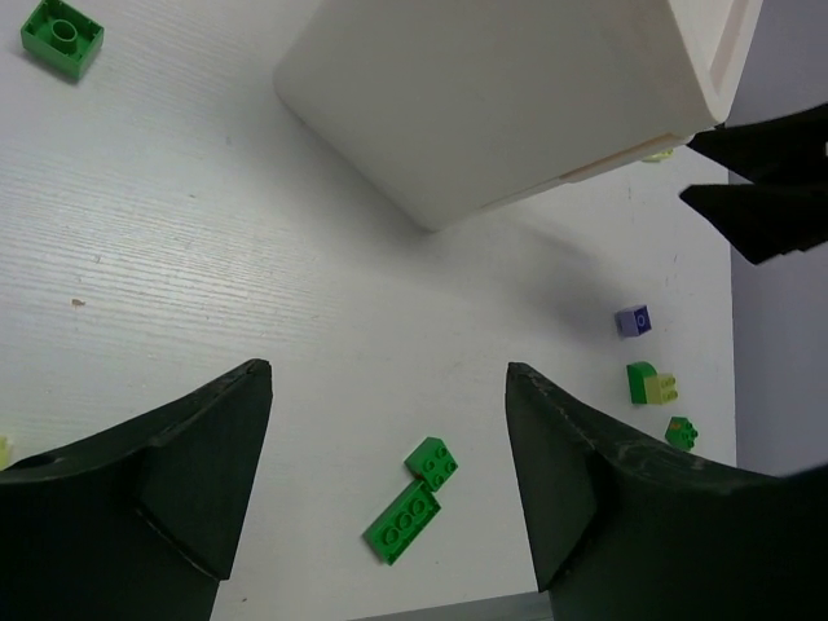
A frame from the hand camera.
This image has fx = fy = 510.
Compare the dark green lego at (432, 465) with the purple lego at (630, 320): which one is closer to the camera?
the dark green lego
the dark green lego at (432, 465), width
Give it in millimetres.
36 mm
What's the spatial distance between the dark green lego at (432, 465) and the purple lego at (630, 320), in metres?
0.329 m
